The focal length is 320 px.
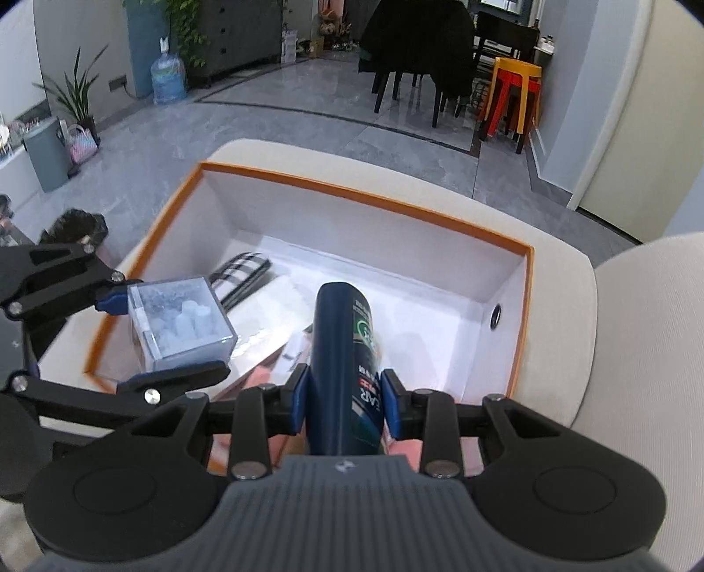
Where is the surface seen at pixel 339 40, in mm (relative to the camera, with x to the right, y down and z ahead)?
(-66, -3365, 3385)

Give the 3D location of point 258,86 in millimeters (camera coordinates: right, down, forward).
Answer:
(-667, -1622, 2118)

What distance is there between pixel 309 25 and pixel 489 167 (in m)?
3.082

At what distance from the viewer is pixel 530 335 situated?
0.998ft

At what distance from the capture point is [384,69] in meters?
1.543

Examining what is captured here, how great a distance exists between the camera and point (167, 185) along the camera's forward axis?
1183 mm

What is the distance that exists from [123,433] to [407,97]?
8.643ft

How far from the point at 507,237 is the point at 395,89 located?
233.5 centimetres

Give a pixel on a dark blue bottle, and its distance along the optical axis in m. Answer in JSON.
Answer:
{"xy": [346, 365], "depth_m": 0.124}

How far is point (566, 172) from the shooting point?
130.1 centimetres

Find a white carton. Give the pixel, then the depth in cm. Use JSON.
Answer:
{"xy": [273, 308], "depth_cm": 28.1}

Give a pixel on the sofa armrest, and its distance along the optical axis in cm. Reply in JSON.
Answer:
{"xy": [335, 163], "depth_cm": 44.4}

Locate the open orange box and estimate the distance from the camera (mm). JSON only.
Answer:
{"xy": [352, 196], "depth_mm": 246}

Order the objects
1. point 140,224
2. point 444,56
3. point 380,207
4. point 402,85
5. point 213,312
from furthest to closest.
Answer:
1. point 402,85
2. point 444,56
3. point 140,224
4. point 380,207
5. point 213,312

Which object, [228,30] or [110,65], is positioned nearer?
[110,65]

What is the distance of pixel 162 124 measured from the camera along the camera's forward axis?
163.4cm

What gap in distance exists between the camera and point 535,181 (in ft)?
4.774

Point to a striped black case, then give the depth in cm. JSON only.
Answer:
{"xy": [242, 275], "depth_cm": 31.0}

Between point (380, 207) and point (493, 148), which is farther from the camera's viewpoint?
point (493, 148)

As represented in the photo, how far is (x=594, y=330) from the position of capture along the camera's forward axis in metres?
0.305

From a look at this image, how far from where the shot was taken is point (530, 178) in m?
1.524

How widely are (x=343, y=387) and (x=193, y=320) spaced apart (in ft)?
0.310
